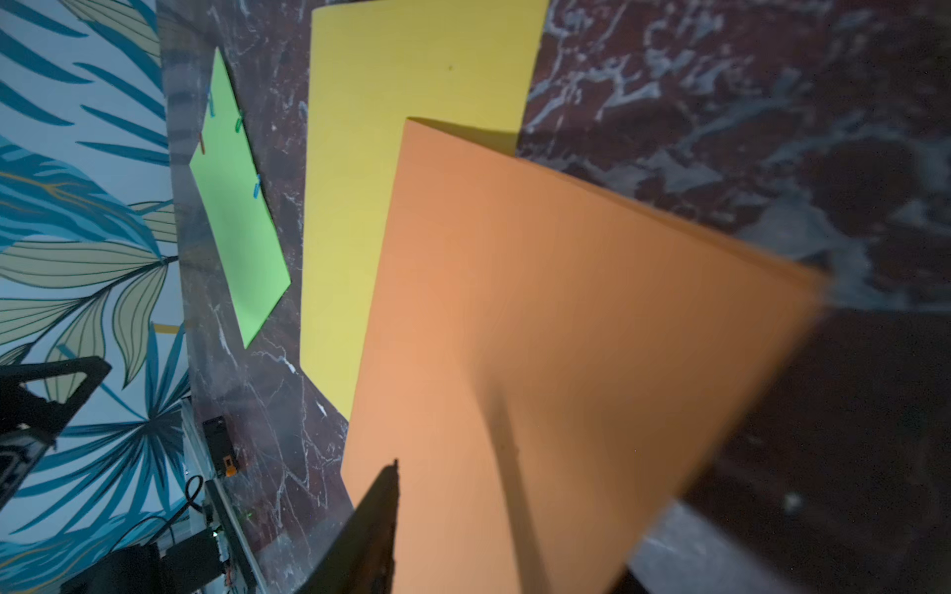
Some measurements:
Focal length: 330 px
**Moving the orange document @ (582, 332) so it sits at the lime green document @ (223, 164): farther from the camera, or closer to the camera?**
farther

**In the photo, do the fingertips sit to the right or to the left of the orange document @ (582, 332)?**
left

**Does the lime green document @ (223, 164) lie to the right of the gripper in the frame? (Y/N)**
N

